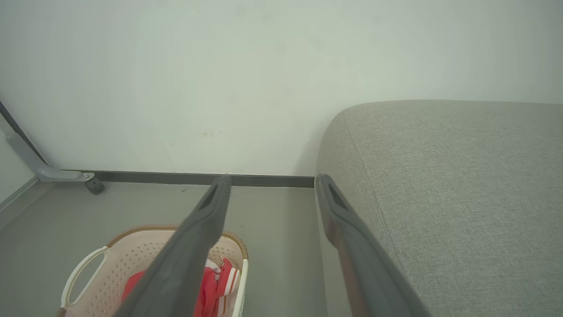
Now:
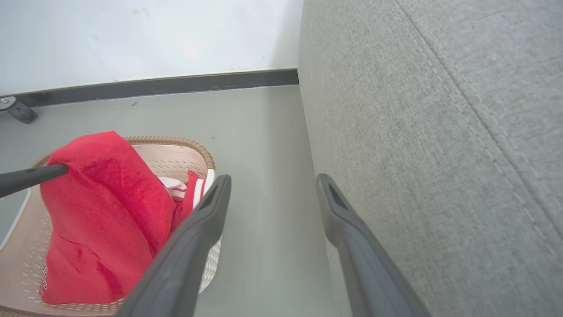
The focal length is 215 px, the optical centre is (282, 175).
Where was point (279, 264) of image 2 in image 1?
out of view
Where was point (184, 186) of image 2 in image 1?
[218, 270]
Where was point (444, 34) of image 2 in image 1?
[391, 211]
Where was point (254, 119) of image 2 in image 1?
[277, 213]
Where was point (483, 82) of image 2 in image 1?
[406, 245]
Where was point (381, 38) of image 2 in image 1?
[362, 201]
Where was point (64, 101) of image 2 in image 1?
[128, 180]
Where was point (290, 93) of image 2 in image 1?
[306, 194]
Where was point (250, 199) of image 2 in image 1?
[267, 285]
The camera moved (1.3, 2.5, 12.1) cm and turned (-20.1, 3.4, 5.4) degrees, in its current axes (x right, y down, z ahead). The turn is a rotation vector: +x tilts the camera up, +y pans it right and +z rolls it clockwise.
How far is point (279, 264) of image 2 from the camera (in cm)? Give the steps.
Match in image 1: out of view, so can't triangulate
Estimated depth ≈ 37.1 cm
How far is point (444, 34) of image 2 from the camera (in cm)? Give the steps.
Match in image 1: (391, 211)
Lens distortion: too large to triangulate
Estimated depth ≈ 11.6 cm
